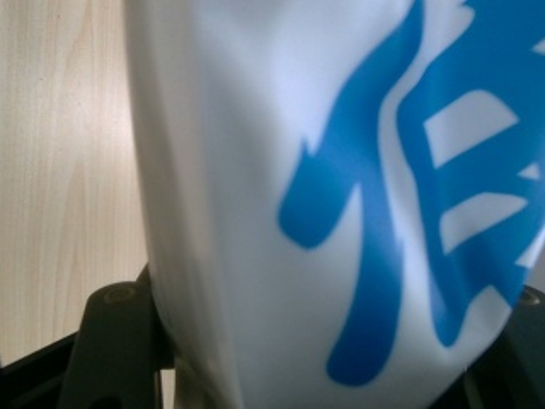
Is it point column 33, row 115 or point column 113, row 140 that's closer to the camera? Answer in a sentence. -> Checking point column 33, row 115 against point column 113, row 140, the one with less depth is point column 33, row 115.
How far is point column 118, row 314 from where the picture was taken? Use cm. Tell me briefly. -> From the lens, point column 118, row 314 is about 7.0cm away.
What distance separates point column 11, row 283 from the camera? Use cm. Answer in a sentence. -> The image puts point column 11, row 283 at a depth of 16.6cm.
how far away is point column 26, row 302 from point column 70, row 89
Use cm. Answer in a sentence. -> The 3D distance between point column 70, row 89 and point column 26, row 302 comes to 11.0cm.
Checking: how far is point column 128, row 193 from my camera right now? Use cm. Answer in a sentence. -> The z-distance from the camera to point column 128, row 193 is 26.6cm.
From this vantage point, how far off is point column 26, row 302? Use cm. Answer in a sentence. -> The image puts point column 26, row 302 at a depth of 17.7cm.
